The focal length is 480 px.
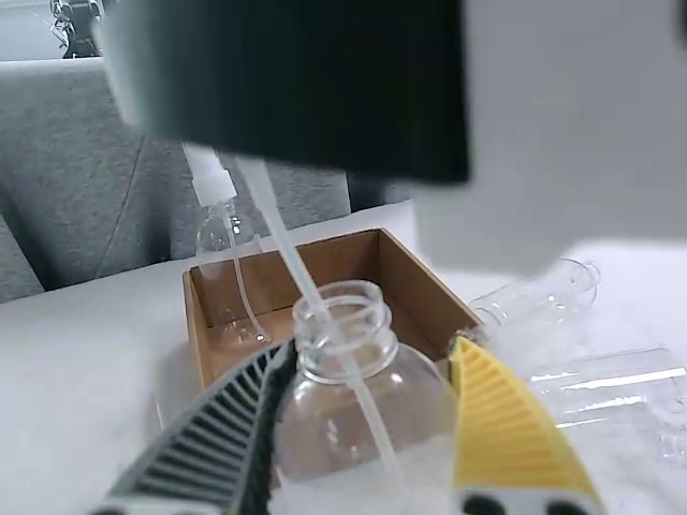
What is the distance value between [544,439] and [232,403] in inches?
2.27

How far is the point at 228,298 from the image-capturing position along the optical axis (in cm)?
39.1

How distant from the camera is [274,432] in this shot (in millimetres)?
99

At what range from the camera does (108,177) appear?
43.3 cm

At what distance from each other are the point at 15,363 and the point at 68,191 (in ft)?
0.49

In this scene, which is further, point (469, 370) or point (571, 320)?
point (571, 320)

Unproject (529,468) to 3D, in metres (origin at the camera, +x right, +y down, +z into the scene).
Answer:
(0.029, 0.033, 0.077)

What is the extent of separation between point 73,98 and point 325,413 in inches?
15.84

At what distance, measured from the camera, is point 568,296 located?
381mm

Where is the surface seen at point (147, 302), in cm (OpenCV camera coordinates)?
(-18.3, 4.0, 44.8)

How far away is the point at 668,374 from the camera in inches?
11.92

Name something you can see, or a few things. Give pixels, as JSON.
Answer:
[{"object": "clear bottle", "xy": [316, 407]}]

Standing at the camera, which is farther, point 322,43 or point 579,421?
point 579,421

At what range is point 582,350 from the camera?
330mm

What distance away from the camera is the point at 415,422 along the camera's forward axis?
0.10 metres

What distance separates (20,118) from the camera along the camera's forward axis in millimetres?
387

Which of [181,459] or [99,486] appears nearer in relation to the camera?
[181,459]

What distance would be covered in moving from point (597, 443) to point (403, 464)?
218mm
